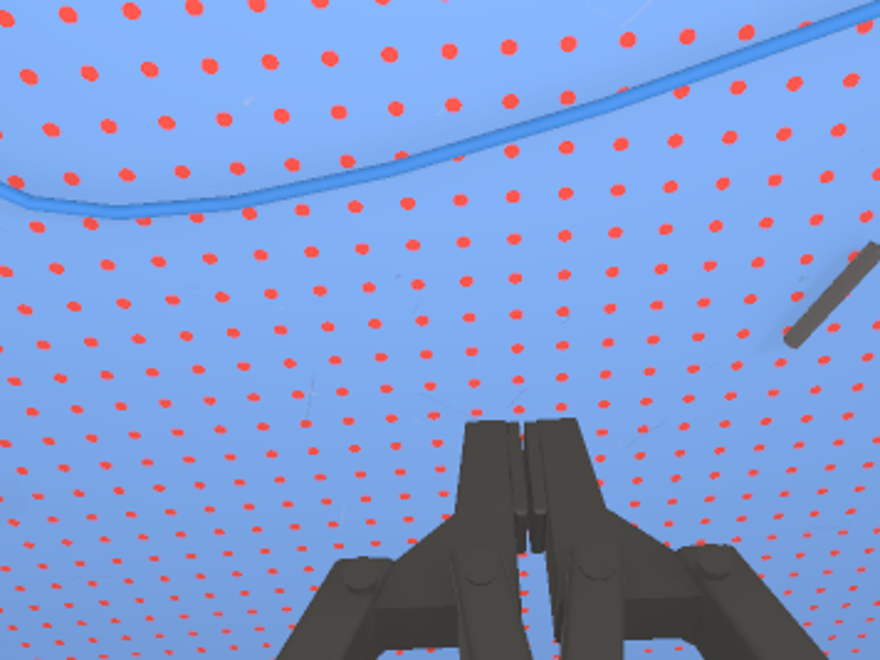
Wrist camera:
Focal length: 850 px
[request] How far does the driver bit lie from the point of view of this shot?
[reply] 19.0cm or so.
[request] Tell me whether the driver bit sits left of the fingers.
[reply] No.
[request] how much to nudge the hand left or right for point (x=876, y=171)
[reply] Estimate: 7.7cm right.
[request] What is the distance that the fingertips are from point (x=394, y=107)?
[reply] approx 6.7cm
